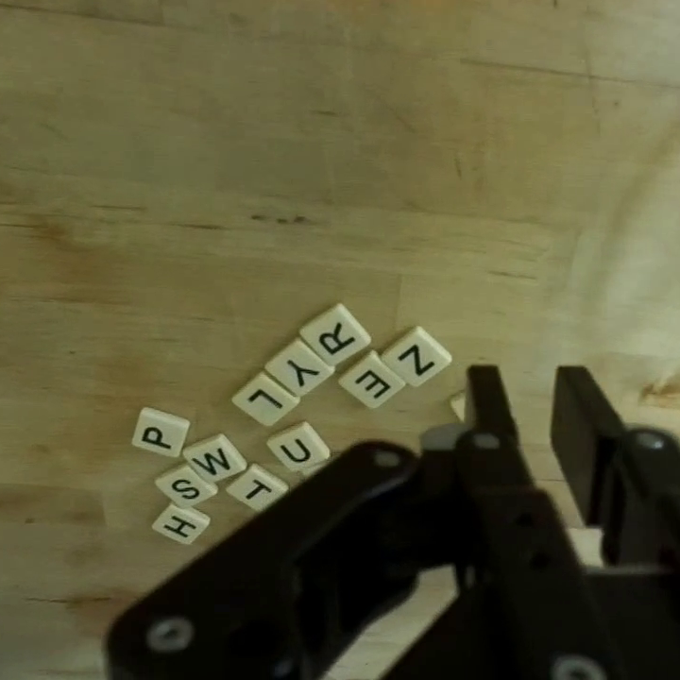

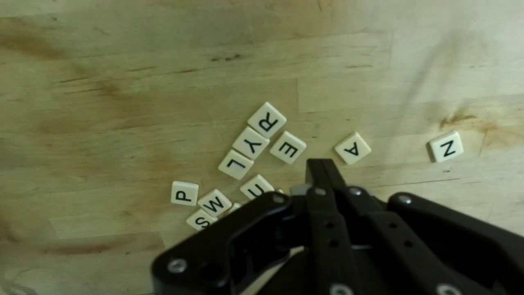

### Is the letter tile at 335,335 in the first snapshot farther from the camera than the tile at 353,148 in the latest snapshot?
Yes.

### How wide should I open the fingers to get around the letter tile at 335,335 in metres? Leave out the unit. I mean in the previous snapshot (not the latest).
0.020

